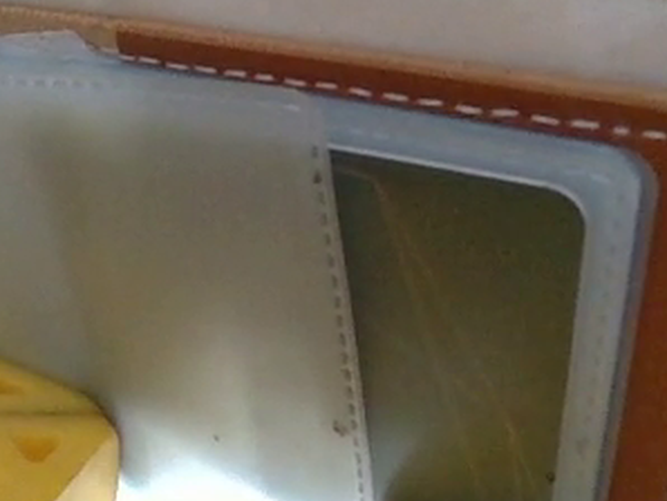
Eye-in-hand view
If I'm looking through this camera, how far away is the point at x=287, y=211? Approx. 8.1 centimetres
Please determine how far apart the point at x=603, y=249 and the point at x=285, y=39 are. Approx. 3.2 centimetres
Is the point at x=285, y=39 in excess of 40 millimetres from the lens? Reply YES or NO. YES
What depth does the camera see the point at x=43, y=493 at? Approx. 8.9 centimetres
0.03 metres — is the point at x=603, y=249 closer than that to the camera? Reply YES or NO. NO
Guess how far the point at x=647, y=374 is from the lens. Approx. 7.3 centimetres
